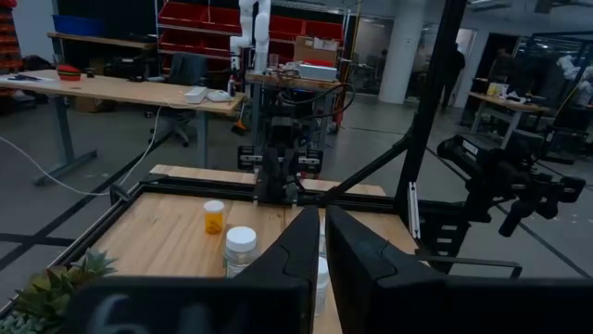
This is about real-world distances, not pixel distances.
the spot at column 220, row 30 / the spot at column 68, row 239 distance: 3.3 metres
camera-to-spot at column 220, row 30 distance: 4.1 metres
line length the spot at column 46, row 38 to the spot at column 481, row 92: 6.5 metres
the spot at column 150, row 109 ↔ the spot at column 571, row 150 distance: 6.1 metres
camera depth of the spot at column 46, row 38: 3.8 metres
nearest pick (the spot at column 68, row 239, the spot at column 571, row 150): The spot at column 68, row 239
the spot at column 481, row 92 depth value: 5.1 metres
